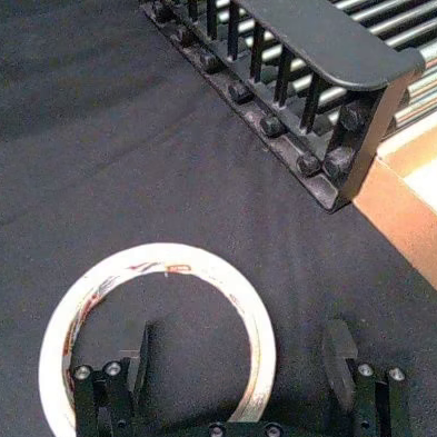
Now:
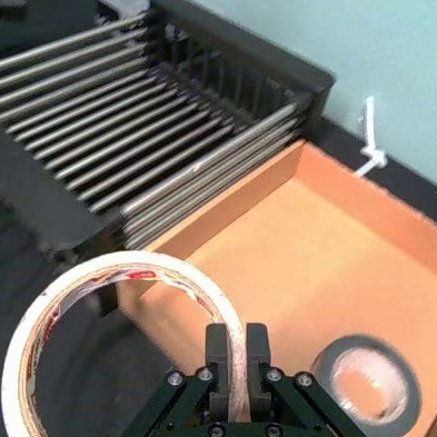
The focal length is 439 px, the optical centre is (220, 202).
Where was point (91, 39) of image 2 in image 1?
out of view
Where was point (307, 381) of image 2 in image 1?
on the gripper
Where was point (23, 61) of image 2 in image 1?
out of view
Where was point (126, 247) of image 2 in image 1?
[394, 119]
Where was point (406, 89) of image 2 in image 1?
out of view
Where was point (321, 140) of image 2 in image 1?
out of view
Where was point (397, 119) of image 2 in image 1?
out of view
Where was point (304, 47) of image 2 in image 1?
out of view
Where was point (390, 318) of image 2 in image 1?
out of view
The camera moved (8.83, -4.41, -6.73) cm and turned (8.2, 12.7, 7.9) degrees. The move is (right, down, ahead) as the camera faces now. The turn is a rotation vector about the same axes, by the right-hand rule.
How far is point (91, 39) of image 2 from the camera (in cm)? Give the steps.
Match in image 1: out of view, so can't triangulate
Estimated depth ≈ 40.2 cm
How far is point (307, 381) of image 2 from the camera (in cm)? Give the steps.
Match in image 1: it moves with the camera, so can't triangulate
Estimated depth ≈ 15.0 cm
